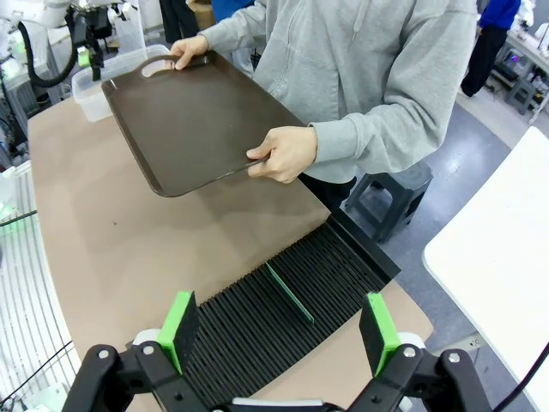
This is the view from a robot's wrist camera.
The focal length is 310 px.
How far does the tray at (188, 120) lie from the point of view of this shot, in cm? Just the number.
55.1
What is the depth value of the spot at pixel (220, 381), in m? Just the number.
0.436
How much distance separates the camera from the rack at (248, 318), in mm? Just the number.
502
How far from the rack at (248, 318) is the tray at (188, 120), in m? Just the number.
0.376
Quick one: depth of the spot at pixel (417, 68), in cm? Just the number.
43.4
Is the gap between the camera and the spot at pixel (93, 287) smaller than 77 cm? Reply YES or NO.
YES.
